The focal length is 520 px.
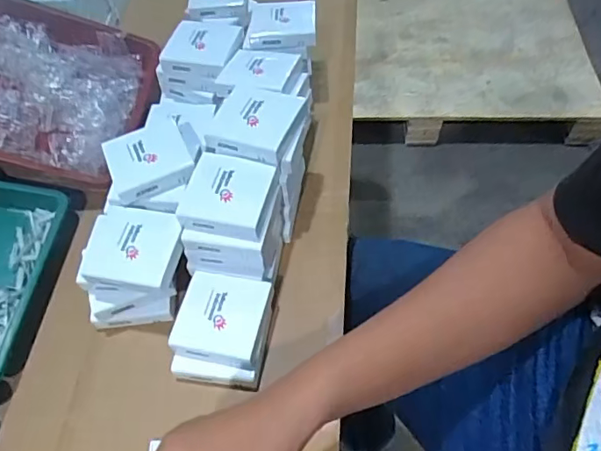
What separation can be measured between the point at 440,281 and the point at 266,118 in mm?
248

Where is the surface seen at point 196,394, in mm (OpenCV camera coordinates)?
(-107, 173, 529)

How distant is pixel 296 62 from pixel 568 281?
1.306ft

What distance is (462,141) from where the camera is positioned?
62.45 inches

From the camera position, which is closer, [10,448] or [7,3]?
[10,448]

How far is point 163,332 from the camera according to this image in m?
0.548

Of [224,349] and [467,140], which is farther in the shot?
[467,140]

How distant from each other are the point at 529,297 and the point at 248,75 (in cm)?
38.7

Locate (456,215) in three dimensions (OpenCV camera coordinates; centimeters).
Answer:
(46.4, -3.0, 153.0)

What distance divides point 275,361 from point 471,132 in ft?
4.072

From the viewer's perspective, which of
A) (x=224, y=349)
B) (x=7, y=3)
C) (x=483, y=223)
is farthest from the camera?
(x=483, y=223)

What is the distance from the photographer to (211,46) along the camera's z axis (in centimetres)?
62.4

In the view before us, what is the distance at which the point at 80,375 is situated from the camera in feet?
1.763

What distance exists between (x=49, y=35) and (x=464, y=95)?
127.0 centimetres

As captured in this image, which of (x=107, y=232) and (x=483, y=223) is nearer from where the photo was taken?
(x=107, y=232)

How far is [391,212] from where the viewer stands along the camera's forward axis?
1500 millimetres

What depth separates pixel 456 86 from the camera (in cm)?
163.6

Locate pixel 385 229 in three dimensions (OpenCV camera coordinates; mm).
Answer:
(246, 11, 1488)

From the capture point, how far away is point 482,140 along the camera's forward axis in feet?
5.177

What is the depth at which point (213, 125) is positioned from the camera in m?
0.537

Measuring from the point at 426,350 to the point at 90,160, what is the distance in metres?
0.487

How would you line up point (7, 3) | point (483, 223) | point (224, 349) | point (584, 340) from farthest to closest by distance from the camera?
point (483, 223), point (7, 3), point (224, 349), point (584, 340)

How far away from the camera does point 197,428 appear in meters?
0.344
